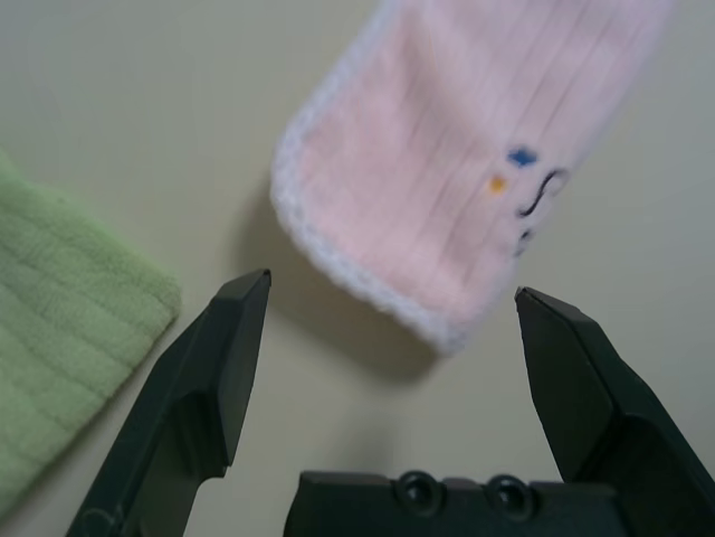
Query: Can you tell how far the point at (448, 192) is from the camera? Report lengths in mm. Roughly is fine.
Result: Approx. 174 mm.
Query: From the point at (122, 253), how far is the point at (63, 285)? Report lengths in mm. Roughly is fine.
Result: Approx. 26 mm.
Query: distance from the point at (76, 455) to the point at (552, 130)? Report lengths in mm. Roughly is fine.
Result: Approx. 228 mm.
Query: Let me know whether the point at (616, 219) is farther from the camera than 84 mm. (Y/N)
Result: Y.
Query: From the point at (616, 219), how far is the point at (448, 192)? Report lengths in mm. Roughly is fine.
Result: Approx. 79 mm.
